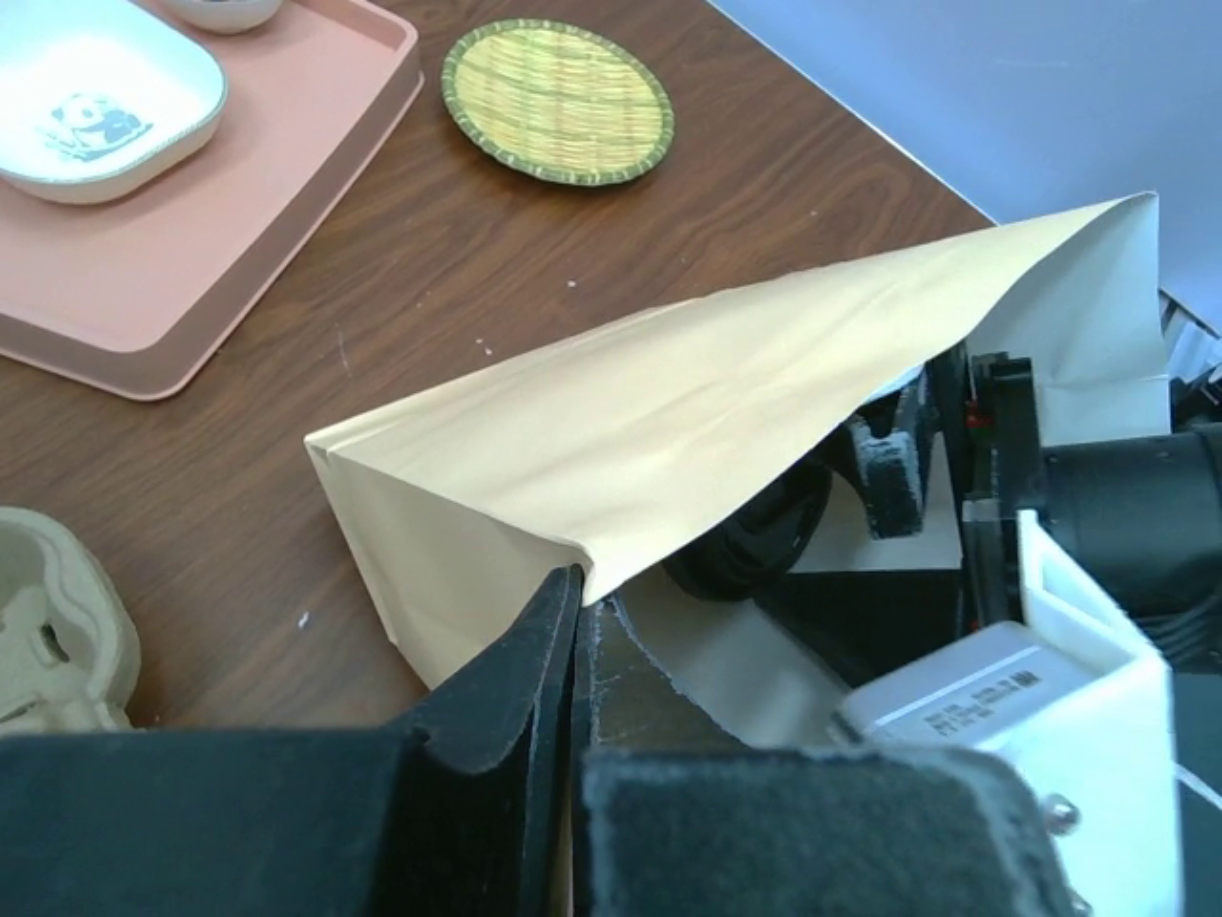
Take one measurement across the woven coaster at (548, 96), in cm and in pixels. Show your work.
Physical size ≈ 17.9 cm
Opposite edges: (445, 57), (667, 146)
Apparent size = √((667 - 445)² + (146 - 57)²) = 239 px
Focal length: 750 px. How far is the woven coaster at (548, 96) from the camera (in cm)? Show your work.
Distance from the camera = focal length × physical size / apparent size = 750 × 17.9 / 239 = 56.2 cm
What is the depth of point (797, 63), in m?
0.771
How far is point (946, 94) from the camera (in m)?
0.699
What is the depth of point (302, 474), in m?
0.404
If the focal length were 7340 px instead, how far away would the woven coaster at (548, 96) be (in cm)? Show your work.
Distance from the camera = focal length × physical size / apparent size = 7340 × 17.9 / 239 = 549.7 cm
